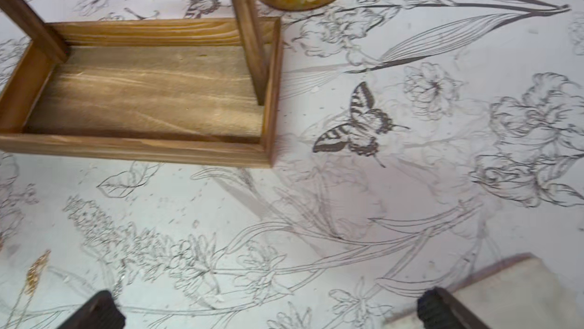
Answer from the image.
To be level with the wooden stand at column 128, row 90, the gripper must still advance 28cm.
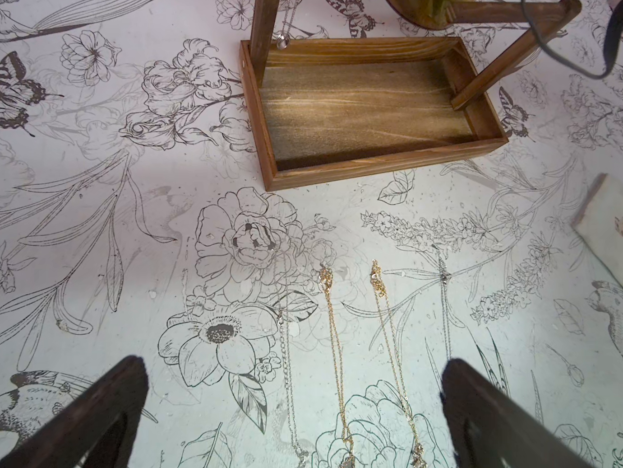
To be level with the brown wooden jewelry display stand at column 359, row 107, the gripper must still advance 32cm.
